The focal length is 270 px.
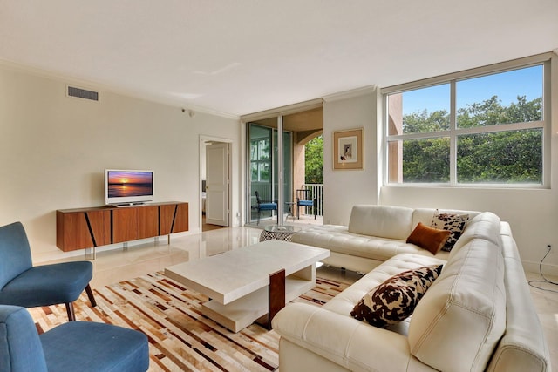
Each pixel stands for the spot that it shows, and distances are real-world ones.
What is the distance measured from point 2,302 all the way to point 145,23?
8.35 ft

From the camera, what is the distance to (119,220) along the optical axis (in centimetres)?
406

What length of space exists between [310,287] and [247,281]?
39.4 inches

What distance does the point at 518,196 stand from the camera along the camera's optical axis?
134 inches

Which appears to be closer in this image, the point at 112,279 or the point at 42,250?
the point at 112,279

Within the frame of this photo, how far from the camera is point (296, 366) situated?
119cm

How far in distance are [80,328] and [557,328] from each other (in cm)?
321

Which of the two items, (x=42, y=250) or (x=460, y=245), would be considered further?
(x=42, y=250)

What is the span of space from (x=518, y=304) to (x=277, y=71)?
357 cm

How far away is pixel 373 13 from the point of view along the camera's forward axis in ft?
8.15

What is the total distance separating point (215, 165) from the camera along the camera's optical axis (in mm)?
6711

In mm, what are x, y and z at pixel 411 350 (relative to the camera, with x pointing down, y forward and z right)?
(574, 936, 460)

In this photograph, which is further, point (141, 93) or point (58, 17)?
point (141, 93)

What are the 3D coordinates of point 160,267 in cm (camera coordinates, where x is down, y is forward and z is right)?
(106, 350, -154)

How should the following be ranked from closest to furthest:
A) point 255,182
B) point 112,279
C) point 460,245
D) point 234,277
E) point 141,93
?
1. point 460,245
2. point 234,277
3. point 112,279
4. point 141,93
5. point 255,182

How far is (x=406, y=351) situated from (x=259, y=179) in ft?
18.7

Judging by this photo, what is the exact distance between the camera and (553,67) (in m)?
3.25

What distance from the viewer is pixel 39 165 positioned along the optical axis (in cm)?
371

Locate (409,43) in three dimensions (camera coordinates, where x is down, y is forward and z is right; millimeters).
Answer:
(-1608, 3043, 1475)

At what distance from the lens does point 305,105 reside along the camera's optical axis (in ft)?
17.7

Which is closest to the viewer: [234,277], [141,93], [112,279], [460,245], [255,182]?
[460,245]

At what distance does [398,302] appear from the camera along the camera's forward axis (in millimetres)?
1203

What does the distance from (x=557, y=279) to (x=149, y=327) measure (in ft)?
14.1
